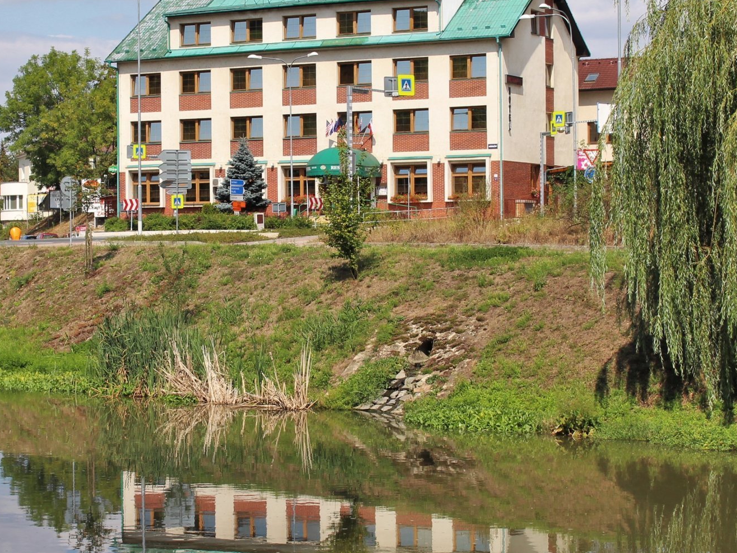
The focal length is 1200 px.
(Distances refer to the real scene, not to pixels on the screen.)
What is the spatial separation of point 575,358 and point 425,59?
32.9 metres

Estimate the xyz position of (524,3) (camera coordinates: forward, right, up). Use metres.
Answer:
(55.31, 7.04, 12.39)

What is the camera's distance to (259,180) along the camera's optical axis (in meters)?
56.6

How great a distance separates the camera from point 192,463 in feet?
70.5

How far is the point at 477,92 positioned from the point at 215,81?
13.6 m

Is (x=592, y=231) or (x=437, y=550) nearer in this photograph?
(x=437, y=550)

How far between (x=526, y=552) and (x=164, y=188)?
115 feet

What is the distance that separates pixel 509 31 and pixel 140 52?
17.7m

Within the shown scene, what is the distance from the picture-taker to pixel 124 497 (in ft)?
61.7

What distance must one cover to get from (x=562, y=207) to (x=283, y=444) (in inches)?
554

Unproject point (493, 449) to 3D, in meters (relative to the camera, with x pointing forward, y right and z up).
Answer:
(23.35, 2.39, -3.32)

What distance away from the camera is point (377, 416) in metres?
26.8

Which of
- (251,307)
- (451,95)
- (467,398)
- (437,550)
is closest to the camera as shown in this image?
(437,550)

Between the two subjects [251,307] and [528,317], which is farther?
[251,307]

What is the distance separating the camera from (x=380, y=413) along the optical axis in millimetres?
26937

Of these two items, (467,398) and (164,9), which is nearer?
(467,398)

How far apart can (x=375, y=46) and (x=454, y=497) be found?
133ft

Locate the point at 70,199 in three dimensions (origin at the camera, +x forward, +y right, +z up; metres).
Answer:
(55.94, -14.08, 3.64)

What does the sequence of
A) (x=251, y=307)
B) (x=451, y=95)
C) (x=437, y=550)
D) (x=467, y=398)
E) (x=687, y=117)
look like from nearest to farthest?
(x=437, y=550) → (x=687, y=117) → (x=467, y=398) → (x=251, y=307) → (x=451, y=95)

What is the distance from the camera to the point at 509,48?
182 ft

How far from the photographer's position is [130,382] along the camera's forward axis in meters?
29.9

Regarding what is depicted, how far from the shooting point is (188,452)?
2263 cm

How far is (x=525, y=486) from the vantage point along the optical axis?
1986cm
